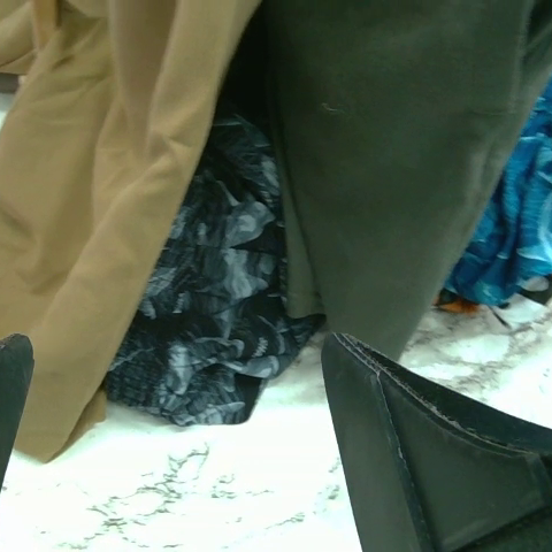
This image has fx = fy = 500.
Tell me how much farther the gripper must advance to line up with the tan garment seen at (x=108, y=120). The tan garment seen at (x=108, y=120) is 226 mm ahead.
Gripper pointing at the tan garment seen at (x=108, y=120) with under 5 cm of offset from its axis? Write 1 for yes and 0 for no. 0
